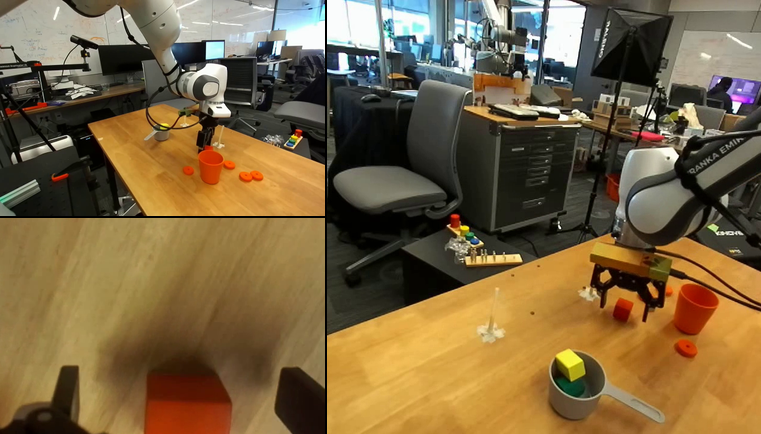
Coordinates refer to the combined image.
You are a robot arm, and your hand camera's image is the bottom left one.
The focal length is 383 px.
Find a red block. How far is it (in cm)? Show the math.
Pixel: (188, 430)
Endpoints: (145, 420), (230, 420)
Size in pixels = 230 - 145 = 85 px
True size: about 3.3 cm
Depth = focal length * true size / size in pixels = 383 * 3.3 / 85 = 14.9 cm
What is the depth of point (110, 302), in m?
0.167
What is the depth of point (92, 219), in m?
0.159
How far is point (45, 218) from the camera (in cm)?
16.1
